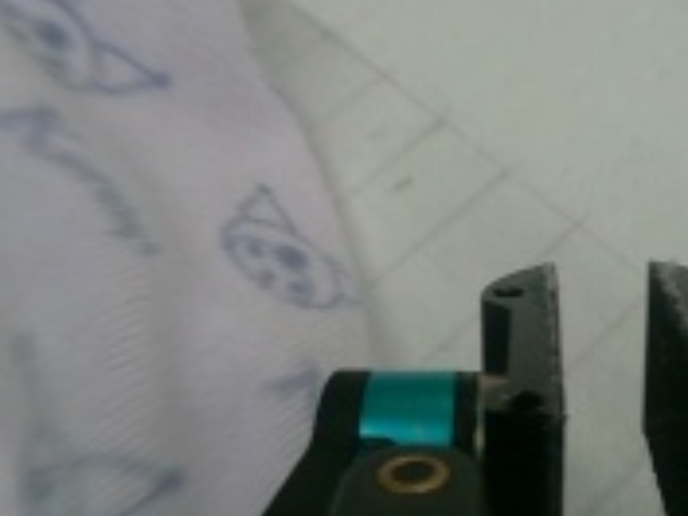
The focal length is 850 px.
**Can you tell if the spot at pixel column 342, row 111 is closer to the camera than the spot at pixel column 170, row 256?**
No

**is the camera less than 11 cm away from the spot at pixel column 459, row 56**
No

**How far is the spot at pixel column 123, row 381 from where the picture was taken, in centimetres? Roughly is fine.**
The camera depth at the spot at pixel column 123, row 381 is 12 cm.

